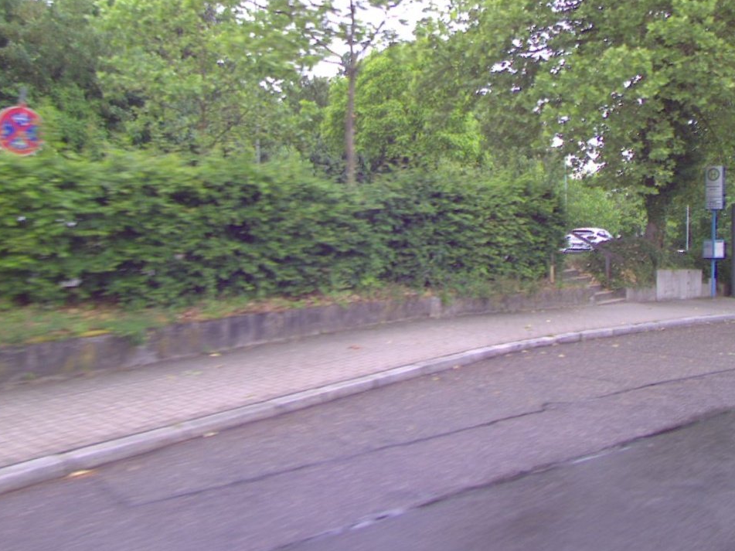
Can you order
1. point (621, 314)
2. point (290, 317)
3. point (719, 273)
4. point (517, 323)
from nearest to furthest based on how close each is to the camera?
point (290, 317) → point (517, 323) → point (621, 314) → point (719, 273)

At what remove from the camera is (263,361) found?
8449mm

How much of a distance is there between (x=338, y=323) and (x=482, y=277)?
4.62 m

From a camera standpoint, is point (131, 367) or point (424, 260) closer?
point (131, 367)

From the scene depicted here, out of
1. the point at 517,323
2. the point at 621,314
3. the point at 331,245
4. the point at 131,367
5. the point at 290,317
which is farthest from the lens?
the point at 621,314

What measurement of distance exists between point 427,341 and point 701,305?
10254mm

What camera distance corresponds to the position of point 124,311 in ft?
27.6

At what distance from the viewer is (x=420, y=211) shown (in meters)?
12.9

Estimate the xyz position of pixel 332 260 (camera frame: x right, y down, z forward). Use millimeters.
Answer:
(-531, -230, 11473)

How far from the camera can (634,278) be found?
18.5m

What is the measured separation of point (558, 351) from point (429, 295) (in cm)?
284

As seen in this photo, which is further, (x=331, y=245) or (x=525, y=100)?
(x=525, y=100)

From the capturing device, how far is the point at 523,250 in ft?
50.3

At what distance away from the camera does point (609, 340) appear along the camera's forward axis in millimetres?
11926

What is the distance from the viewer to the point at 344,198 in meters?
11.7

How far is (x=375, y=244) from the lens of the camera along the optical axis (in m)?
11.9

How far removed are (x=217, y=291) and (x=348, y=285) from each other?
101 inches

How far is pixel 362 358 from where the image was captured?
8831mm

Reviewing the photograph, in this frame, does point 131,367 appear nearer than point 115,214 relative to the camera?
Yes

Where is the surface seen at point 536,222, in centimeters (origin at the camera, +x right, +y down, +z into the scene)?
(343, -104, 1564)

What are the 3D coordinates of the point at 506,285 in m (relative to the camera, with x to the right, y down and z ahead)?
(2.59, 0.17, 14.43)

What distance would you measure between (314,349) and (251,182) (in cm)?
231

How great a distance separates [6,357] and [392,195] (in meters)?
6.84
